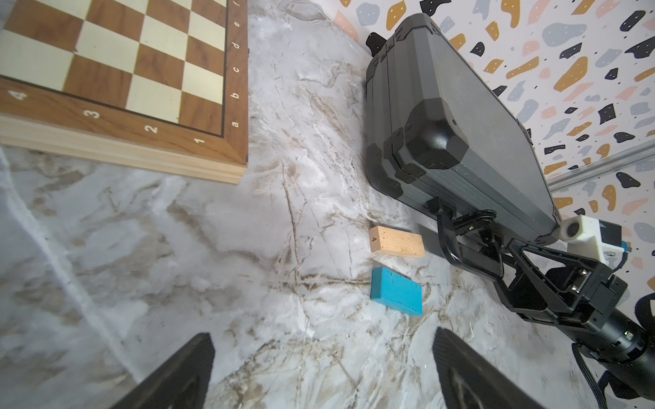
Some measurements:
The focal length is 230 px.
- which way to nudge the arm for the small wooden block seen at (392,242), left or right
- right
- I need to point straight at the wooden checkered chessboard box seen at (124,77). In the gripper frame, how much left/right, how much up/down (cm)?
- 11.9 cm to the left; 9.4 cm up
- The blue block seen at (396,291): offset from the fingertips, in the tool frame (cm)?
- 7.2 cm to the right; 7.9 cm down; 10.7 cm forward
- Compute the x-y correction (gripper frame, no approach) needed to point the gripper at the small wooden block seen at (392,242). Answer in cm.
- 7.4 cm to the right; 5.0 cm down
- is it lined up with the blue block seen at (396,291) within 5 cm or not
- no
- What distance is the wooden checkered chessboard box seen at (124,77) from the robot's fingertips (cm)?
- 17.9 cm
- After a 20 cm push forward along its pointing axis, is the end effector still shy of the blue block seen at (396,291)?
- no
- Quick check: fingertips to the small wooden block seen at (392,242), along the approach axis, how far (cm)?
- 14.5 cm
